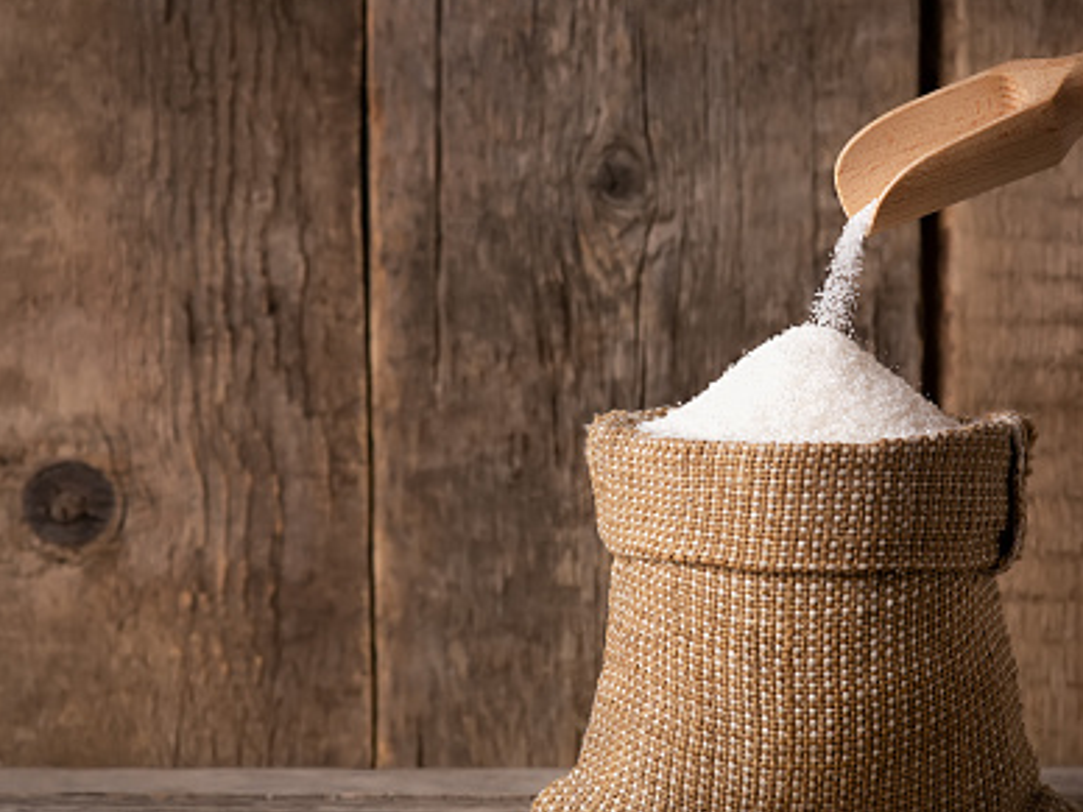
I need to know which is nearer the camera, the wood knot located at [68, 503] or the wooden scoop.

wooden scoop

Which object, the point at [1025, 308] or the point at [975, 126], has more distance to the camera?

point at [1025, 308]

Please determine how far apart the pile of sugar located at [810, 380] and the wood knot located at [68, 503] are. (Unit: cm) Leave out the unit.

25.5

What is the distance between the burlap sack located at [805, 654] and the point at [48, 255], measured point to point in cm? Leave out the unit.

28.1

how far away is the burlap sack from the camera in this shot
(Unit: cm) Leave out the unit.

60.0

